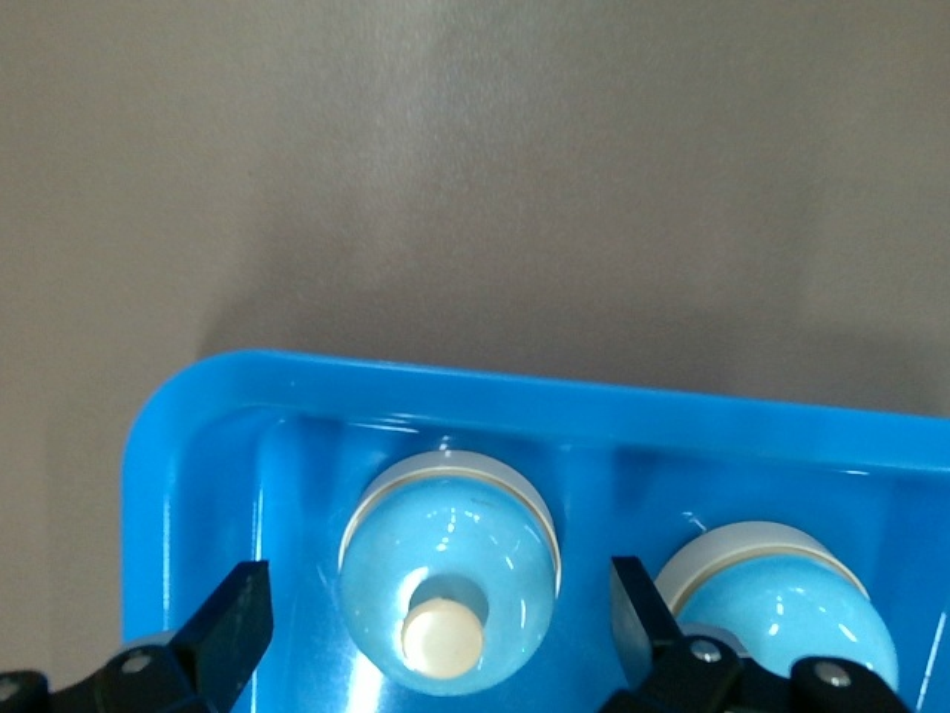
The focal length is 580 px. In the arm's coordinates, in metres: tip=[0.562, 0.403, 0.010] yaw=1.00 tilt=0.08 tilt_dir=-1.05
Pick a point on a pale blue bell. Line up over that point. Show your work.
Pale blue bell: pixel (449, 557)
Spot straight below the gripper: (440, 568)
Error right in the image: about 0.006 m
Error up in the image: about 0.019 m
Image right, in the arm's axes = (cos(yaw), sin(yaw)) = (cos(1.00), sin(1.00)) = (0.540, 0.841)
Image up, in the arm's axes = (-sin(yaw), cos(yaw)) = (-0.841, 0.540)
Move = error right * image right + error up * image up = 0.006 * (0.540, 0.841) + 0.019 * (-0.841, 0.540) = (-0.013, 0.015) m
New position = tip + move = (0.562, 0.403) + (-0.013, 0.015) = (0.549, 0.418) m
Length of the move = sqrt((-0.013)^2 + 0.015^2) = 0.01985 m
Already lined up (within 0.02 m)? 0.01985 < 0.02, so yes
